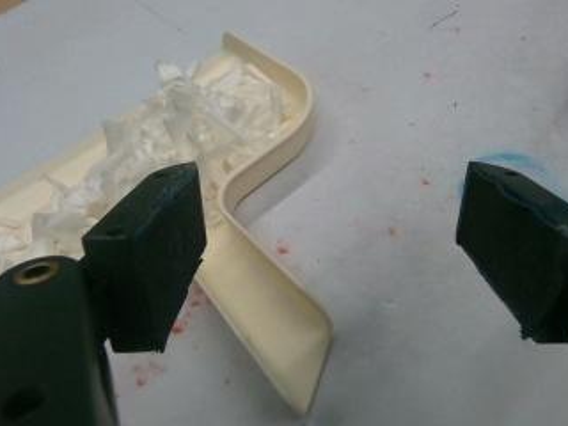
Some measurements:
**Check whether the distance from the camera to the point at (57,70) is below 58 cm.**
yes

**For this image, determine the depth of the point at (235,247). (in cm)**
16.7 cm

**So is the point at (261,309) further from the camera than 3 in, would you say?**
yes

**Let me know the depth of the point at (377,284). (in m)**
0.146 m

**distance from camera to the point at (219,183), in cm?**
17.4 cm

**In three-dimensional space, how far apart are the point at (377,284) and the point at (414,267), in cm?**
1.6 cm

